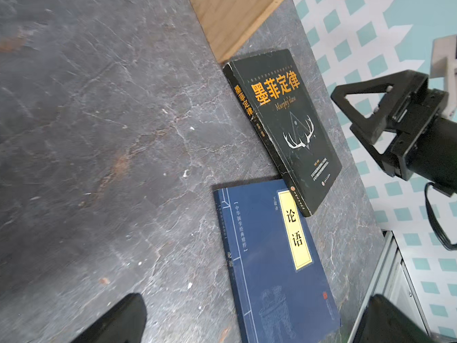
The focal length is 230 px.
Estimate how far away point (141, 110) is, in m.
0.205
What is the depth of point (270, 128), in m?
0.296
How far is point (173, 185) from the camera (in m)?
0.210
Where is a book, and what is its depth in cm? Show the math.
Position in the image: (264, 78)
Edge pixels: (253, 56), (324, 197)
Apparent span = √((324 − 253)² + (197 − 56)²) = 158 px
Actual span ≈ 21.0 cm
Depth = focal length × actual span ÷ apparent span = 230 × 21.0 ÷ 158 = 30.6 cm
